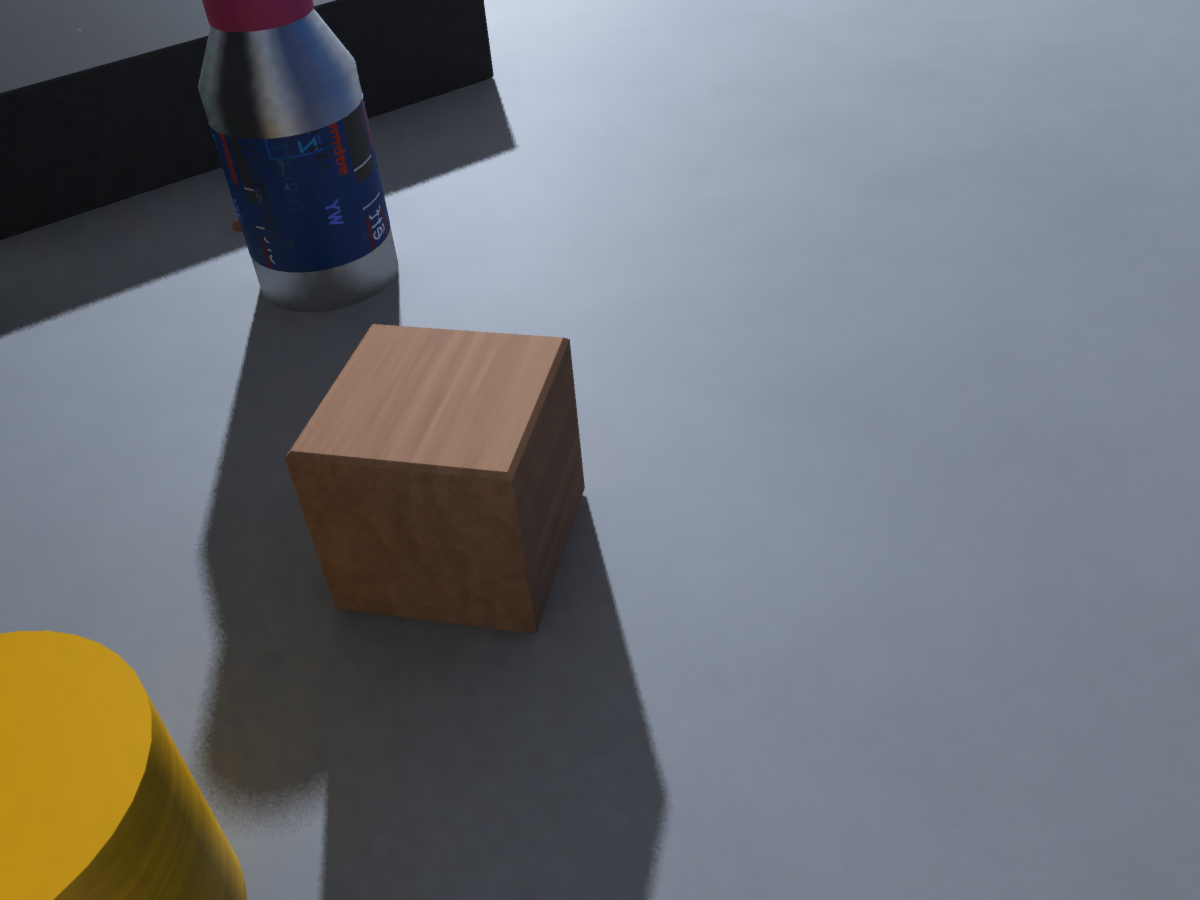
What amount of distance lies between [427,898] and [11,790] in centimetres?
7.4

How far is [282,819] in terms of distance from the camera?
212mm

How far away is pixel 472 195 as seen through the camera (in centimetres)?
40.6

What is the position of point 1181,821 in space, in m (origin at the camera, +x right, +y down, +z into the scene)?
(0.107, 0.068, 0.200)

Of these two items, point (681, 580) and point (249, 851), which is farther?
point (681, 580)

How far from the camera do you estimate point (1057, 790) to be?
20.6 cm

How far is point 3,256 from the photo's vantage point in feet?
1.293

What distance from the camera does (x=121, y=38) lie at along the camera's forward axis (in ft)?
1.360

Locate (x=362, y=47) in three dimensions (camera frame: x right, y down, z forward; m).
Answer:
(-0.098, -0.166, 0.448)

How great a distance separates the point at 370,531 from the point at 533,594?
37mm

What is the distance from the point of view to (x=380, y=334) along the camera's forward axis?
0.827 ft

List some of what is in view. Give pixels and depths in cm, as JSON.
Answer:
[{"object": "block", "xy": [444, 475], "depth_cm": 21.5}]

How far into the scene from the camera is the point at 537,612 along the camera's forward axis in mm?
241

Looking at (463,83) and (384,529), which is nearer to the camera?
(384,529)

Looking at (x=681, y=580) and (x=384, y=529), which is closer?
(x=384, y=529)

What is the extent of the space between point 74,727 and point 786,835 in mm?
124

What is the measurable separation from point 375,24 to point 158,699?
310 mm

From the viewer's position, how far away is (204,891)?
179mm
